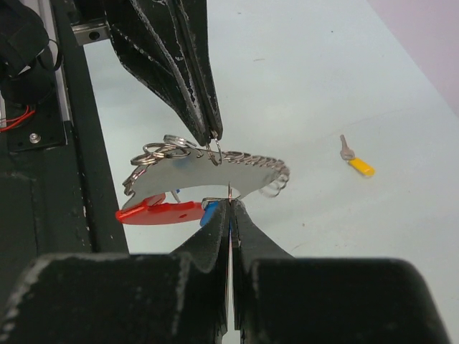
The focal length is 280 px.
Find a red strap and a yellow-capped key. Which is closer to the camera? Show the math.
Red strap: at (156, 213), depth ≈ 17.5 cm
Yellow-capped key: at (356, 163), depth ≈ 47.9 cm
Depths: 17.5 < 47.9
Closer: red strap
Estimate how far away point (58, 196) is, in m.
0.371
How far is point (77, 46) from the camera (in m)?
0.489
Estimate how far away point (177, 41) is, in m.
0.133
